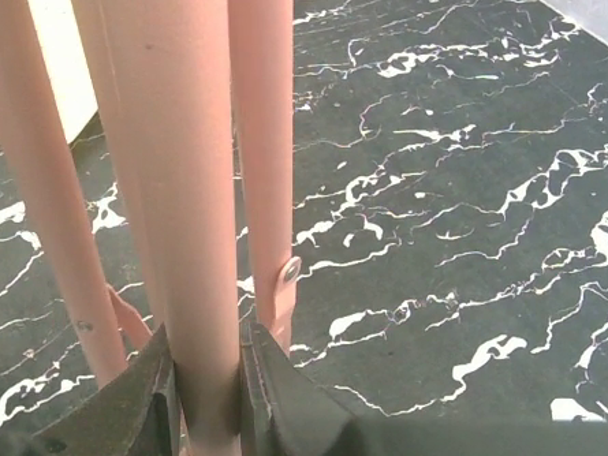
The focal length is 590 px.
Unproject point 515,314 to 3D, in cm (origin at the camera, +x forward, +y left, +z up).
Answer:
(37.9, -12.7, -5.3)

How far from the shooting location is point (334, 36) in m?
0.549

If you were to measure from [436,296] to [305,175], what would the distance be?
12.7 centimetres

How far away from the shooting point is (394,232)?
41.1 cm

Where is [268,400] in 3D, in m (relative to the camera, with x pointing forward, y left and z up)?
(0.091, 0.006, -0.027)

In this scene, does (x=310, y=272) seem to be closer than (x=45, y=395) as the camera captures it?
No

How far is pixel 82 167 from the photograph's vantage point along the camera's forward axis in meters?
0.421

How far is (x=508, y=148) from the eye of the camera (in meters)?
0.474

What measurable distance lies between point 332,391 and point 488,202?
18.6 cm

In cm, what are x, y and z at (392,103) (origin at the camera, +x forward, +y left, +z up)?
(49.7, -6.9, 10.0)

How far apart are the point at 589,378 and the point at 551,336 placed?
30mm

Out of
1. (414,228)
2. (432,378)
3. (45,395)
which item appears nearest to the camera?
(45,395)

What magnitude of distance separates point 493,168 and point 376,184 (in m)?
0.090

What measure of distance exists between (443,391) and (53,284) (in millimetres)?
242

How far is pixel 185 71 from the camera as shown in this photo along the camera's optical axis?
0.066 metres

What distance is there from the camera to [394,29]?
56.1 cm

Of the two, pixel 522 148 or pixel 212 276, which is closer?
pixel 212 276

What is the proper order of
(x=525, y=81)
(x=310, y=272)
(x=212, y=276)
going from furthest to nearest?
(x=525, y=81) → (x=310, y=272) → (x=212, y=276)

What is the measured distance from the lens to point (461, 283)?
39.0 centimetres

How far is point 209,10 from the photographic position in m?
0.065

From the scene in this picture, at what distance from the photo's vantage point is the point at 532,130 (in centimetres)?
48.9

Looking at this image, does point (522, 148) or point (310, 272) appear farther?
point (522, 148)

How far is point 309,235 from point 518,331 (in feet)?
0.459
